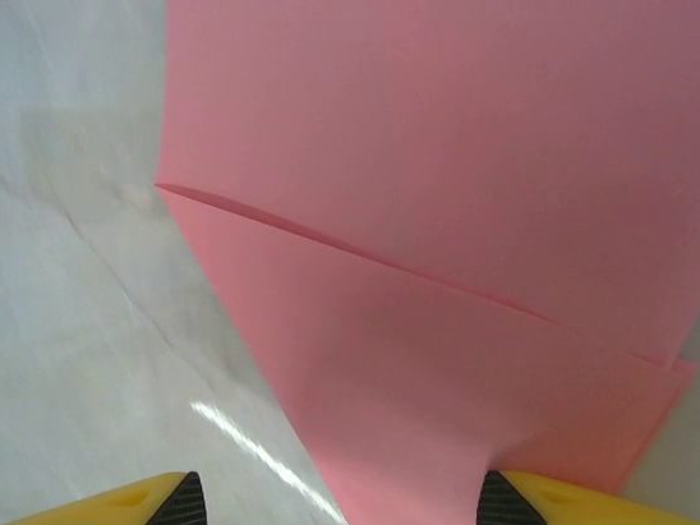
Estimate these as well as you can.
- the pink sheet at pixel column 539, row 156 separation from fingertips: 67 millimeters
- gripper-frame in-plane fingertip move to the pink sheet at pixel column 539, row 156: right 28 millimeters, up 60 millimeters
